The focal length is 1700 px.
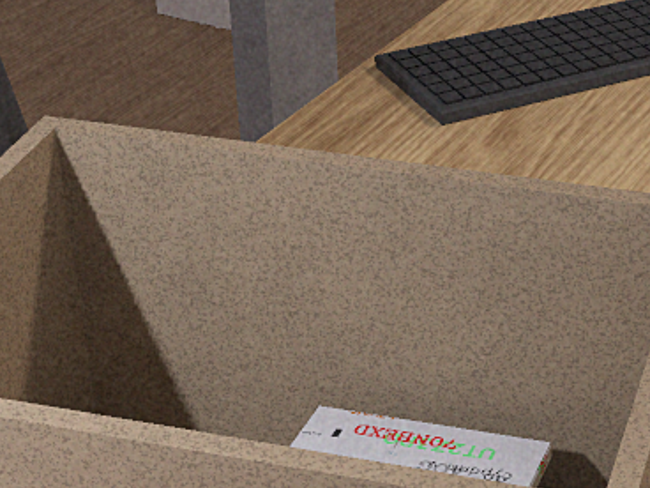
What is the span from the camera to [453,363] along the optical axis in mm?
948

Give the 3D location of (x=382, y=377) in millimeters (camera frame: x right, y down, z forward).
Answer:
(33, 76, 970)

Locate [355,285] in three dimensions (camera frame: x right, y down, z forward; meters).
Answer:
(0.017, 0.023, 0.943)

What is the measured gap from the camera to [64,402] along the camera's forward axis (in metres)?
1.015

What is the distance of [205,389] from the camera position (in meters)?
1.019

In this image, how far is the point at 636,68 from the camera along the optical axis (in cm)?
147.8

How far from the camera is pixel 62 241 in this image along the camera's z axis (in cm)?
98.5

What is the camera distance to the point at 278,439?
102.0 cm

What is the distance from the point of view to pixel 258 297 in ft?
3.184

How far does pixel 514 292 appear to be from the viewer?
2.987ft

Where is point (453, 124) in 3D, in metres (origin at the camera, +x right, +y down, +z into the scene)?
(0.107, -0.100, 1.425)

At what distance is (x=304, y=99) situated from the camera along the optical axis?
8.514ft
